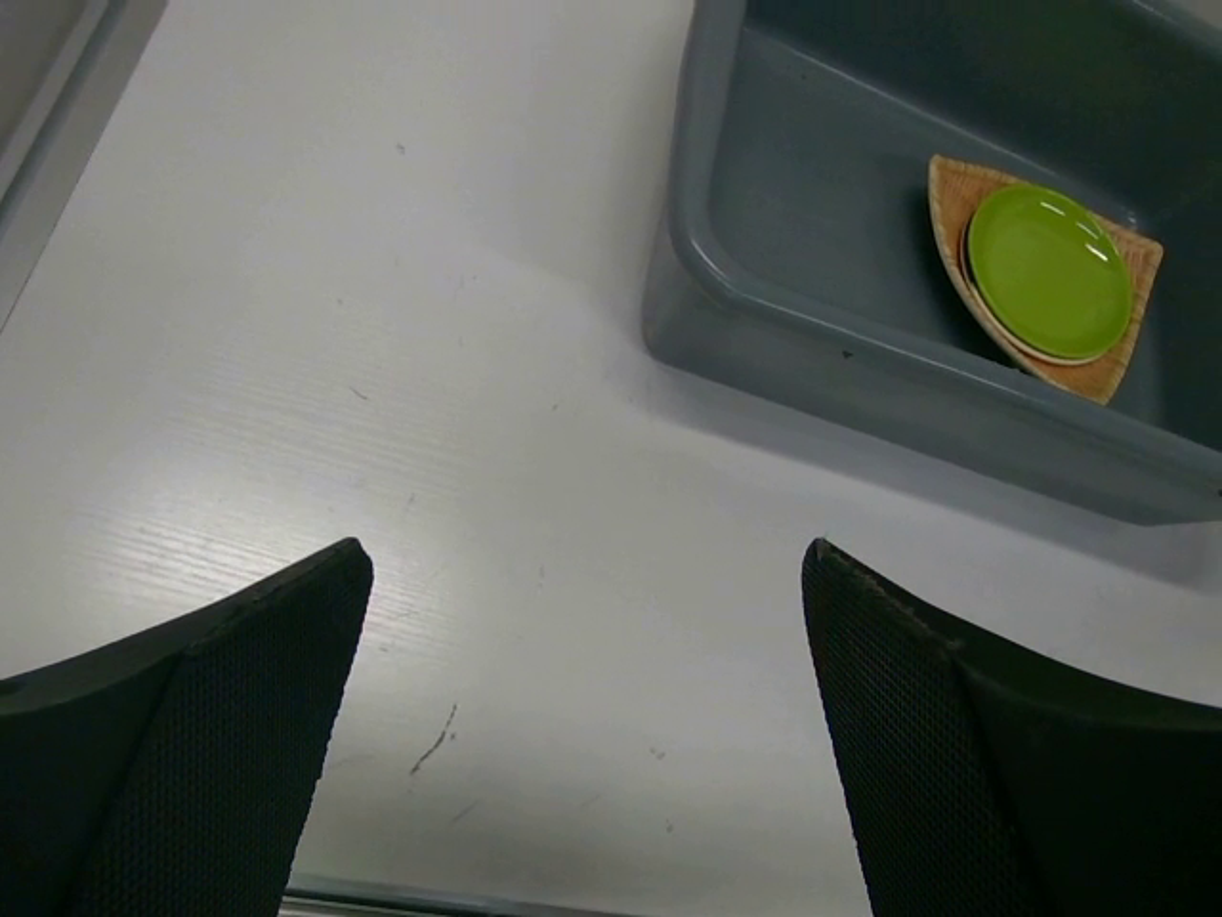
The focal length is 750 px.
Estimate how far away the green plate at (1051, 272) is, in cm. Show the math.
True size ≈ 14.9 cm
Edges: (995, 191), (1102, 352)
Size in the image = sqrt((1102 - 995)^2 + (352 - 191)^2) = 193 px
Depth = focal length * true size / size in the image = 750 * 14.9 / 193 = 57.9 cm
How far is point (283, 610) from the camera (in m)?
0.110
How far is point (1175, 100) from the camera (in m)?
0.579
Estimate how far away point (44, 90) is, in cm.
41.7
